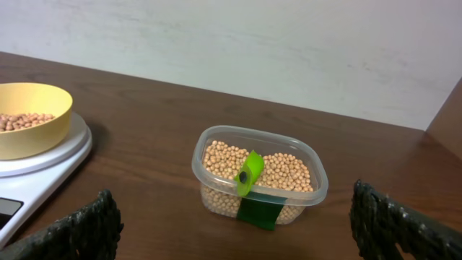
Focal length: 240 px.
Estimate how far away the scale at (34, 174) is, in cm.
25.4
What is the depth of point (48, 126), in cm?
25.6
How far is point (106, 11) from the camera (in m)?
0.526
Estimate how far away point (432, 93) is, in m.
0.610
